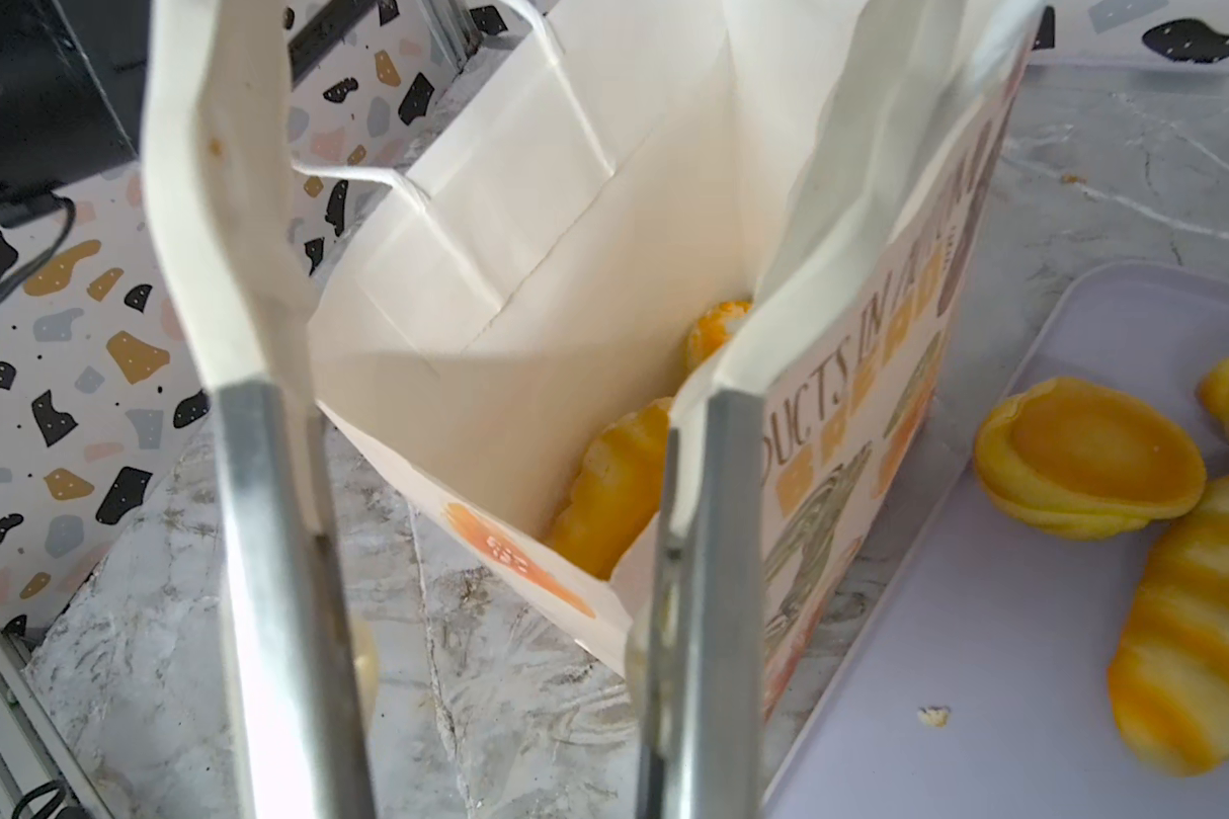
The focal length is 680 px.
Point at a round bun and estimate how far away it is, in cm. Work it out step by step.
Location: (1090, 453)
Edges: (1065, 536), (1114, 389)
Size in the image = √((1114 − 1065)² + (536 − 389)²) = 155 px
Physical size ≈ 7.0 cm
Depth = focal length × physical size / size in the image = 680 × 7.0 / 155 = 30.7 cm
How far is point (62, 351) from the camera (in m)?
0.587
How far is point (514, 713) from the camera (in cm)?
39.3
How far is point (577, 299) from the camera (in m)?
0.264
